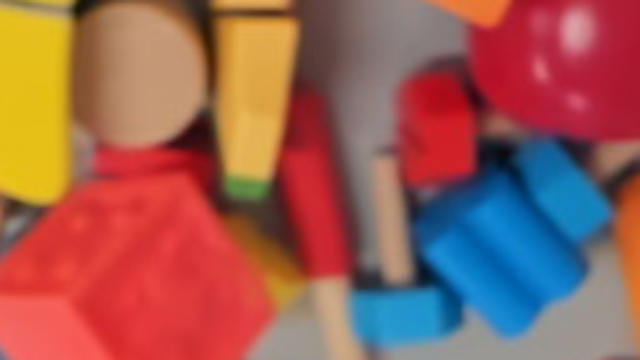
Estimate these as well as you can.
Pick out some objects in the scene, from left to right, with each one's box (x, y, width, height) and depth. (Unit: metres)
1. red textured cube: [277, 85, 78, 195]; 0.401 m
2. red textured cube: [396, 70, 83, 116]; 0.383 m

